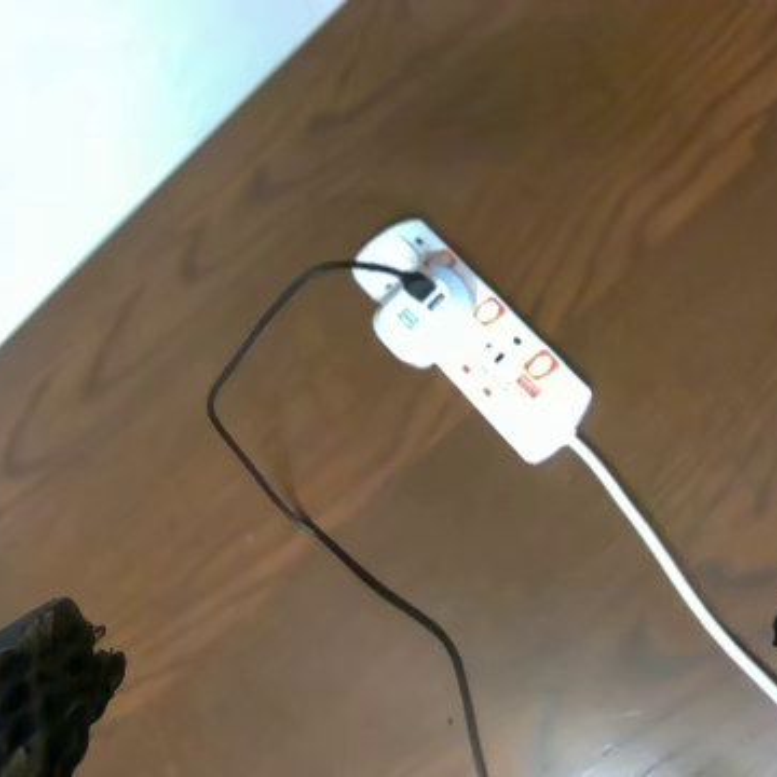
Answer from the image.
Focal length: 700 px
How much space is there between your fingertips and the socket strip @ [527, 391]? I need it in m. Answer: 0.391m
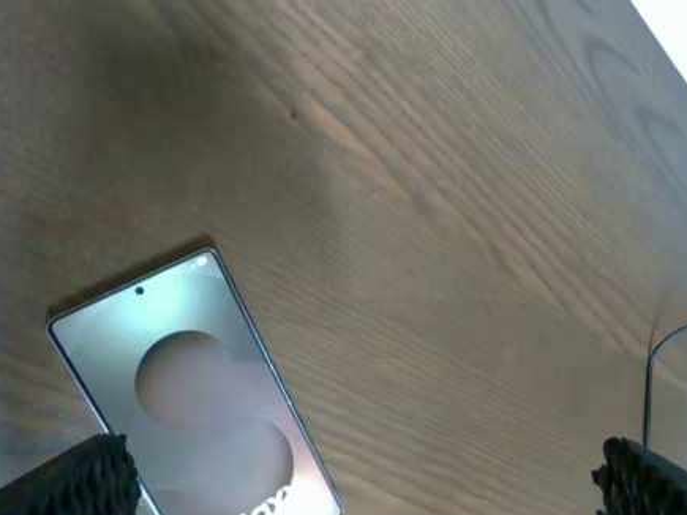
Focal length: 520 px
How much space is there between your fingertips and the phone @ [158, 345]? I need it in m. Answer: 0.166m
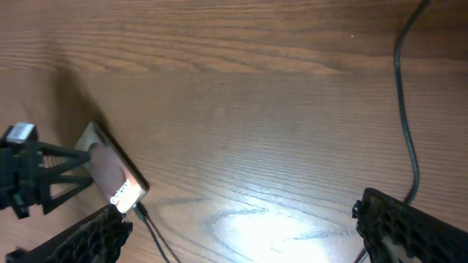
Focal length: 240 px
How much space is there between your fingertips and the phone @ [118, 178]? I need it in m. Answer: 0.348m
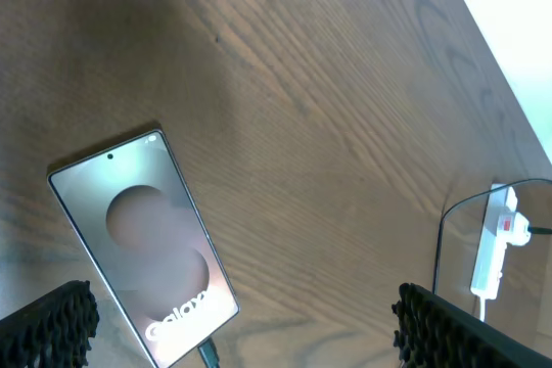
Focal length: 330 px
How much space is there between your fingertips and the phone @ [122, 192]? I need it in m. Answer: 0.153m
